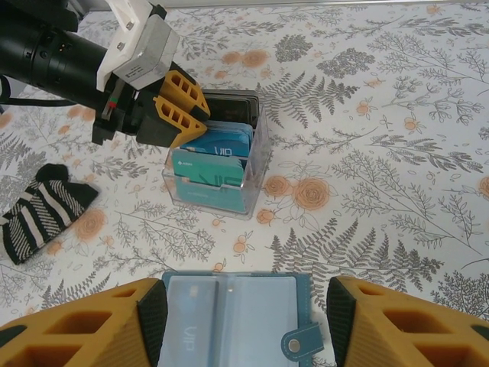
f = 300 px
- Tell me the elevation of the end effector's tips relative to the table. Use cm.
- The drop is 21.3 centimetres.
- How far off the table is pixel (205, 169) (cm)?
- Its height is 4.7 centimetres.
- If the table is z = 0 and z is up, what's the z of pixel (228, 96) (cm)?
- It's 7.7 centimetres up.
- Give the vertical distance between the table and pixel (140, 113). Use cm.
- Its height is 13.4 centimetres.
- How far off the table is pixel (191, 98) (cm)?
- Its height is 10.6 centimetres.
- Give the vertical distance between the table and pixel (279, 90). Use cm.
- Its height is 0.0 centimetres.
